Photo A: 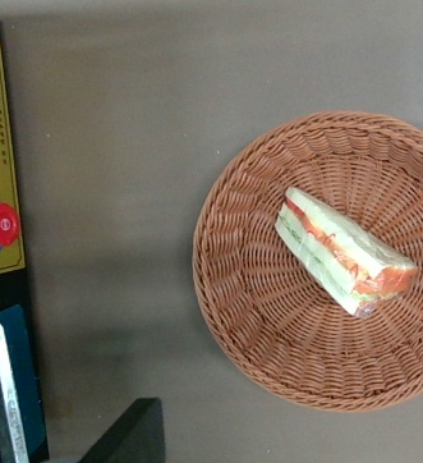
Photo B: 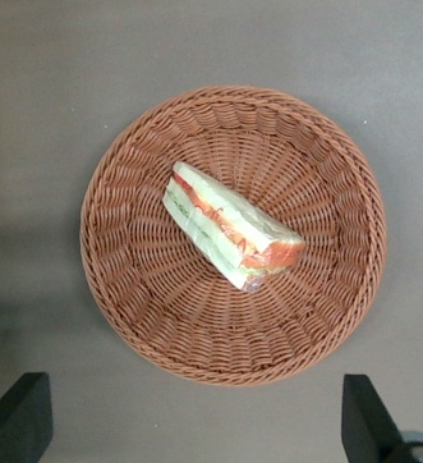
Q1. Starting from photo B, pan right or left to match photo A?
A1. left

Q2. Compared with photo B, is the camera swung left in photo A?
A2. yes

